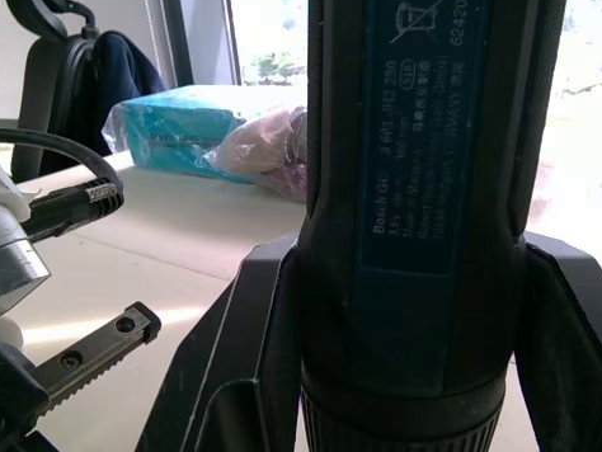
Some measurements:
Q1. The spot at <281, 151> is how far from the camera?
A1. 48.3 centimetres.

Q2. What depth does the camera see the spot at <488, 436> at?
A2. 8.5 centimetres.

Q3. Let me know how far beyond the spot at <296, 357> the spot at <133, 268> sits along the viewing direction.
A3. 32.9 centimetres.

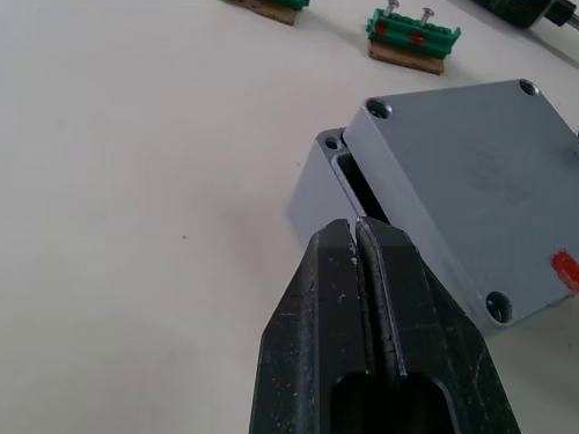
Q4. The spot at <432, 307> is how far from the camera?
A4. 6.5 centimetres.

Q5. What depth does the camera see the spot at <478, 102> at?
A5. 13.8 centimetres.

Q6. Let me know how far beyond the spot at <410, 279> the spot at <265, 232> sits along the viewing direction.
A6. 9.7 centimetres.

